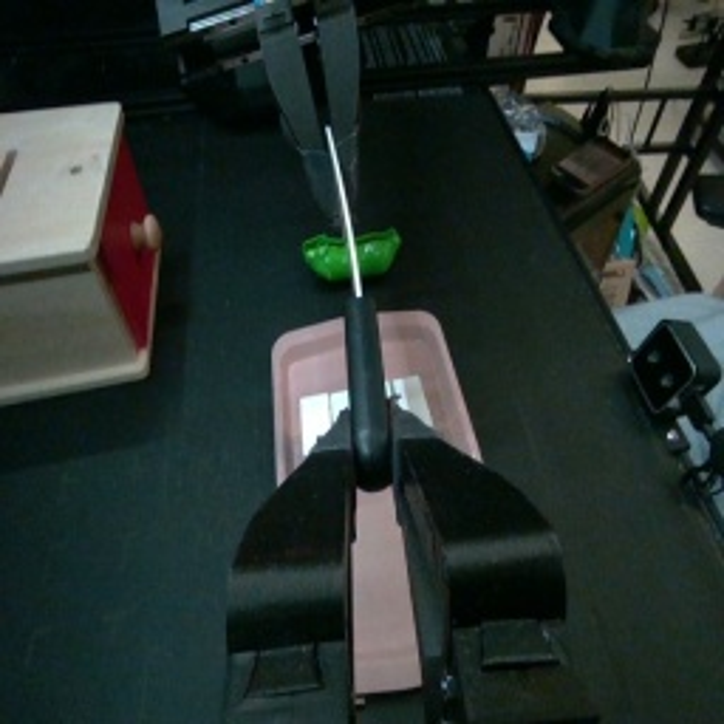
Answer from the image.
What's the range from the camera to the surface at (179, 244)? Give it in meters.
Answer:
0.467
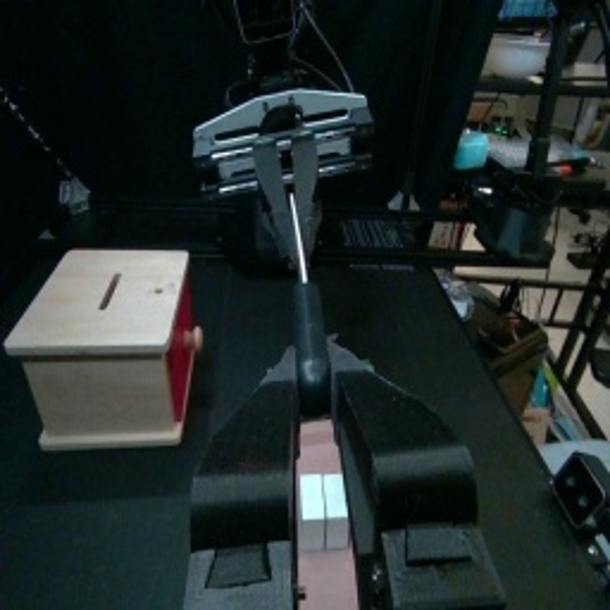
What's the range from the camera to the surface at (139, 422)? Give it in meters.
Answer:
0.408
